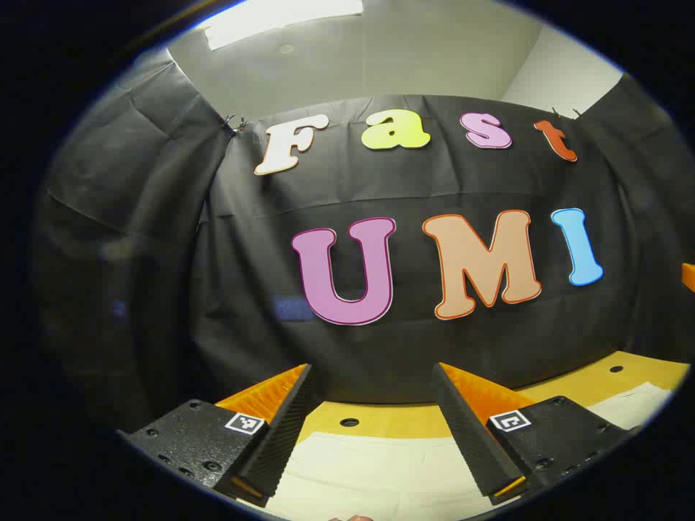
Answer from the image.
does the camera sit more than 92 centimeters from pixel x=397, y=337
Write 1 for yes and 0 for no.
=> 0
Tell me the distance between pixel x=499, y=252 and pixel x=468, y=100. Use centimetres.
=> 68.0
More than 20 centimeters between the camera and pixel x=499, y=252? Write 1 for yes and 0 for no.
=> 1
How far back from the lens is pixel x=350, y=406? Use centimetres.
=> 62.4
